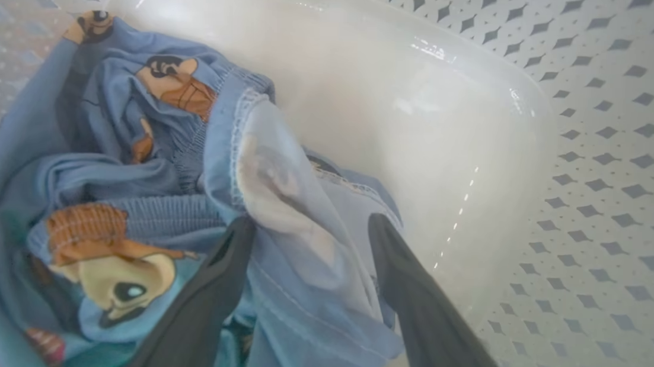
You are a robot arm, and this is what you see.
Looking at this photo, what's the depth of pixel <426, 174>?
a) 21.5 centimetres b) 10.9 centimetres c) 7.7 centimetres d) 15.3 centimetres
d)

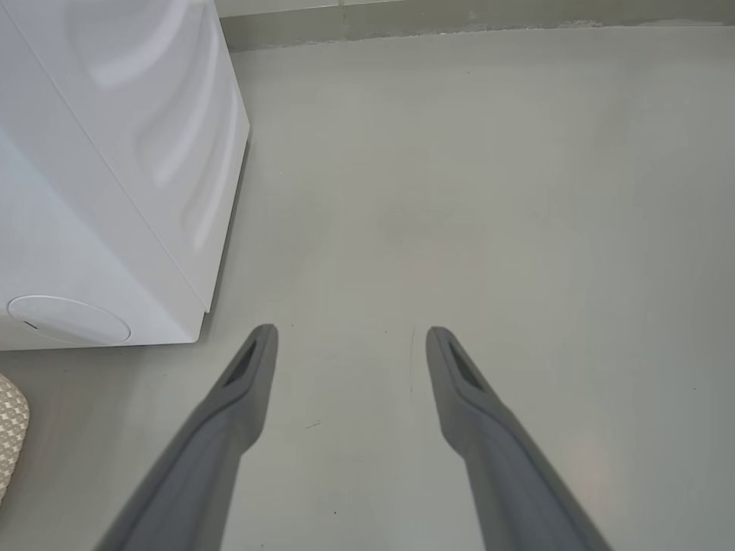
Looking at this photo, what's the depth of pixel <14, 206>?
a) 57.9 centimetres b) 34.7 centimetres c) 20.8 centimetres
c)

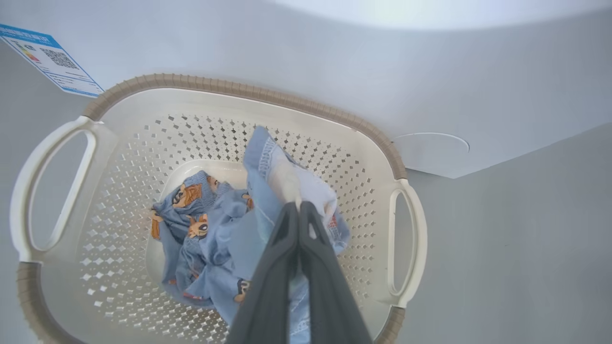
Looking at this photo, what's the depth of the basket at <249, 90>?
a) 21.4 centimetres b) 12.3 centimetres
a)

